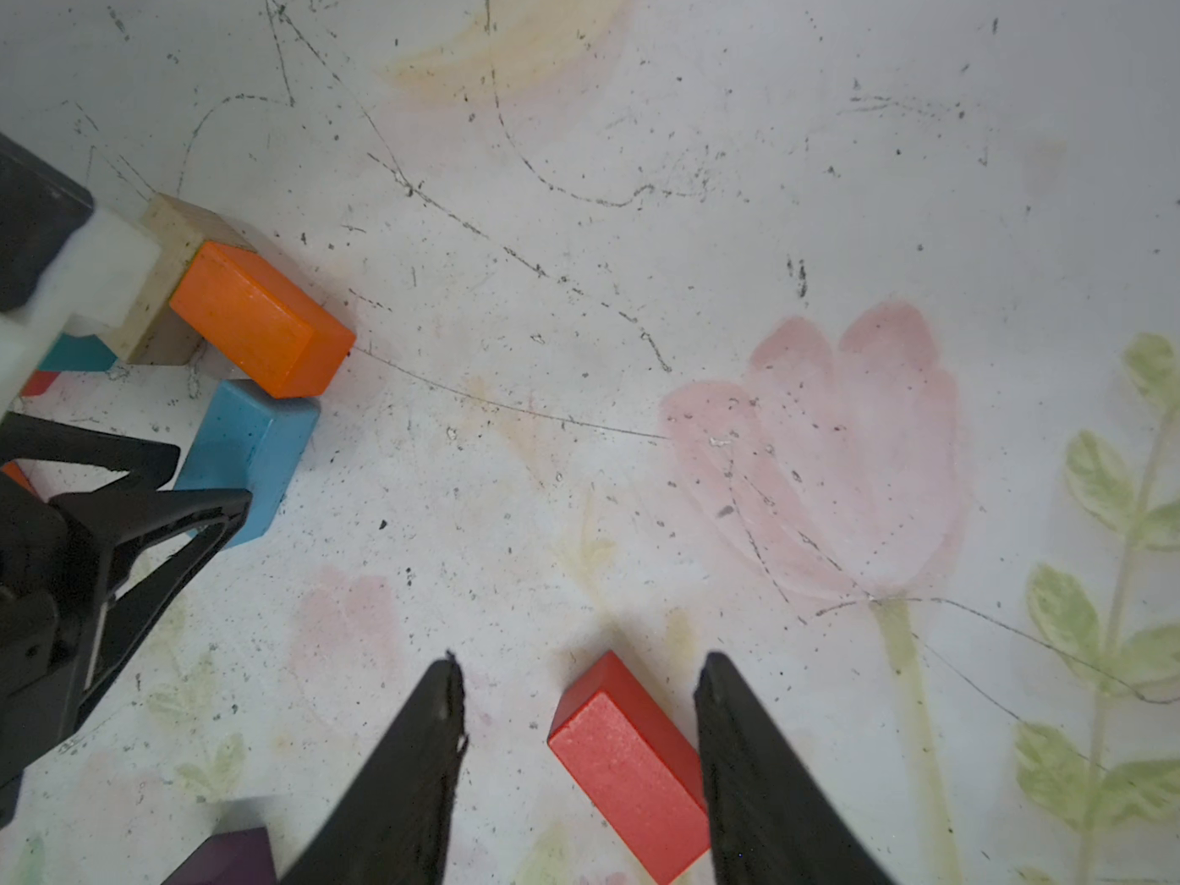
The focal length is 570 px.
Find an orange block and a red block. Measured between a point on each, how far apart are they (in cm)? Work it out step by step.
Orange block: pixel (238, 301), depth ≈ 22.0 cm
Red block: pixel (617, 742), depth ≈ 19.3 cm
Gap in the image plane ≈ 20.2 cm
Depth gap = 22.0 − 19.3 = 2.7 cm
Total distance = √(gap in the image plane² + depth gap²) = √(20.2² + 2.7²) = 20.4 cm
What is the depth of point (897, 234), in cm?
20.7
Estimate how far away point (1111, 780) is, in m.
0.191
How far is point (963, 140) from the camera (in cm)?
20.3
